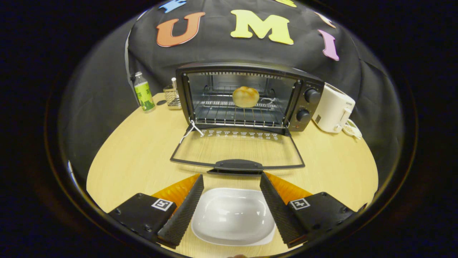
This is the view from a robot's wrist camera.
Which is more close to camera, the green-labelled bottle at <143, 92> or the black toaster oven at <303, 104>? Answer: black toaster oven
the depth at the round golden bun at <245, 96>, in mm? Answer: 268
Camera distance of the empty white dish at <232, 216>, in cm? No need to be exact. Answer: 14
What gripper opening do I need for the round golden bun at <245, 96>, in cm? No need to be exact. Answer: 7
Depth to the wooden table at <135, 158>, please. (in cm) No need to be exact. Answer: 23
